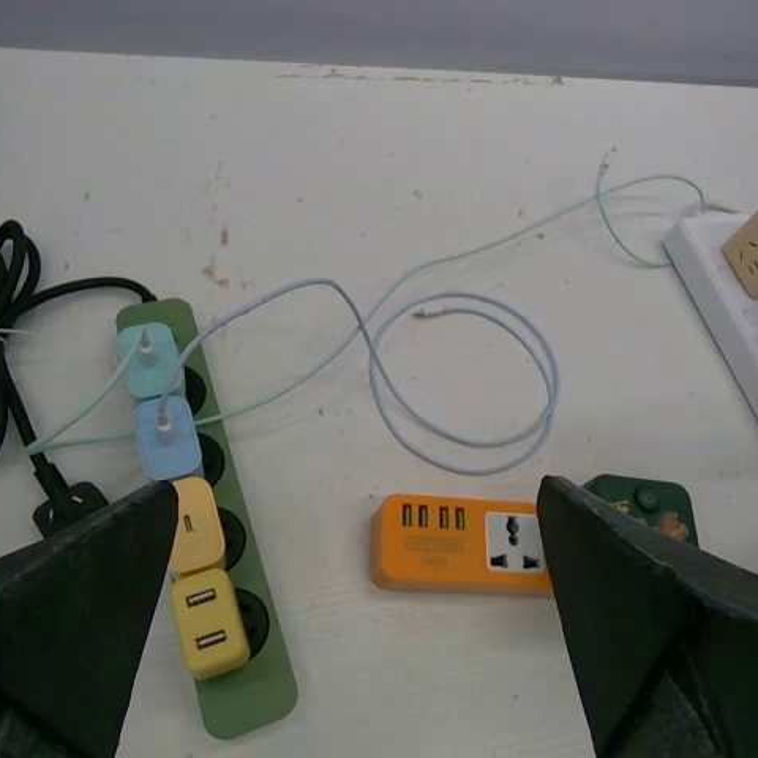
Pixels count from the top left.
If a plate must go to the left of both the plug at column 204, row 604 and the orange power strip in the image, which one must it go beside, the plug or the orange power strip?
Answer:
the plug
Pushing the plug leftward: does that bring it nearer the image centre?
Answer:
no
